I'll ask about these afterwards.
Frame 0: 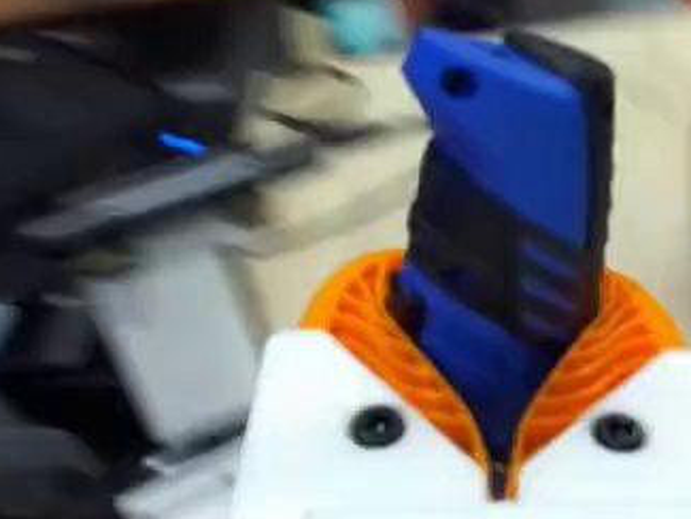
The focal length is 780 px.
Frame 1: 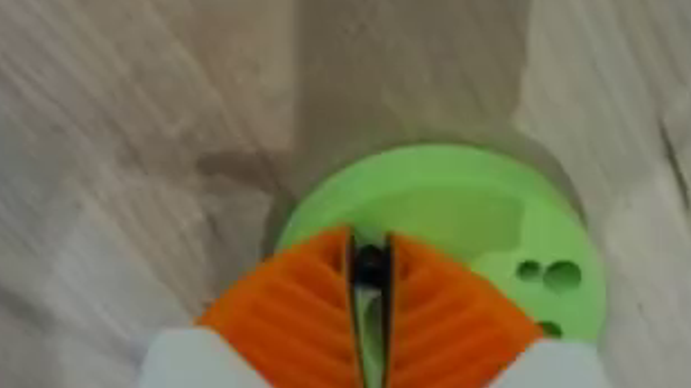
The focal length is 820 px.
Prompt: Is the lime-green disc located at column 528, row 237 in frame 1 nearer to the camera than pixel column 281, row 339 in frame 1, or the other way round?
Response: pixel column 281, row 339 in frame 1

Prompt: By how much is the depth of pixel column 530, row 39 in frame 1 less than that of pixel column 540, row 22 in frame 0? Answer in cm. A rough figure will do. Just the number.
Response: 97

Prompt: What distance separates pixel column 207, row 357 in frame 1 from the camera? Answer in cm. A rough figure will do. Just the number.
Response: 16

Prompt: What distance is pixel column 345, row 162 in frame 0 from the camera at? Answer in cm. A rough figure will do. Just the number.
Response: 80

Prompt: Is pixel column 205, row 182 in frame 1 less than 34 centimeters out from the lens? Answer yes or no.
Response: Yes.

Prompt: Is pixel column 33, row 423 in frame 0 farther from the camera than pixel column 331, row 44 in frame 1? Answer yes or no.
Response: Yes.

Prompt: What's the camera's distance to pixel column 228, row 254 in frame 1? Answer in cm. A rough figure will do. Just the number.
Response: 22

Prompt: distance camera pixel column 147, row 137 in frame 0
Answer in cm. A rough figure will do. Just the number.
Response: 85

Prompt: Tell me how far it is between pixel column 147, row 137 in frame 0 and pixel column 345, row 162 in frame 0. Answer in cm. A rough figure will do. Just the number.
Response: 21

